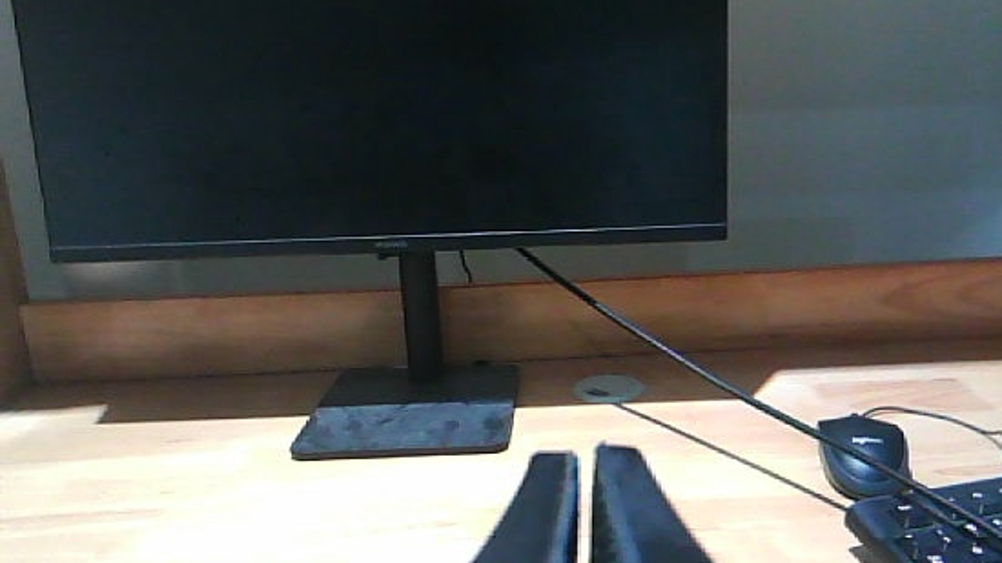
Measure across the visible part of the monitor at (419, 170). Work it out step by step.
Physical size ≈ 52.3 cm
Edge pixels: (37, 170), (725, 170)
Size in the image = 725 - 37 = 688 px
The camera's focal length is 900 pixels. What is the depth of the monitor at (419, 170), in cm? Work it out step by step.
Depth = focal length * physical size / size in the image = 900 * 52.3 / 688 = 68.4 cm
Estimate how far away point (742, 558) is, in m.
0.563
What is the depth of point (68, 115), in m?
0.677
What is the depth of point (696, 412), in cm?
77.2
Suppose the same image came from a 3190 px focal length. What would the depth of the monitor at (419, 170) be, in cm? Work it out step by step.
Depth = focal length * physical size / size in the image = 3190 * 52.3 / 688 = 242.5 cm
